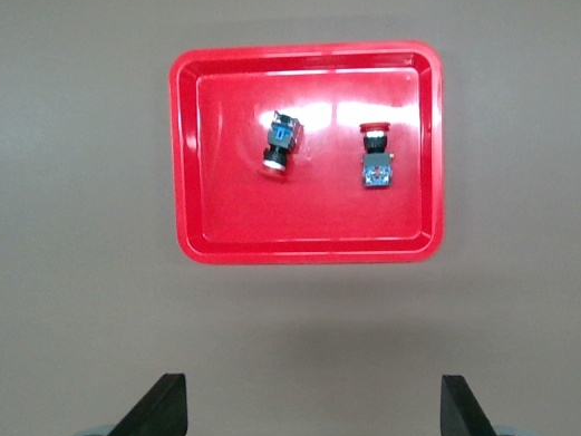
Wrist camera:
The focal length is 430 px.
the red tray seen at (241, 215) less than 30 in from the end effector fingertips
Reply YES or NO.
YES
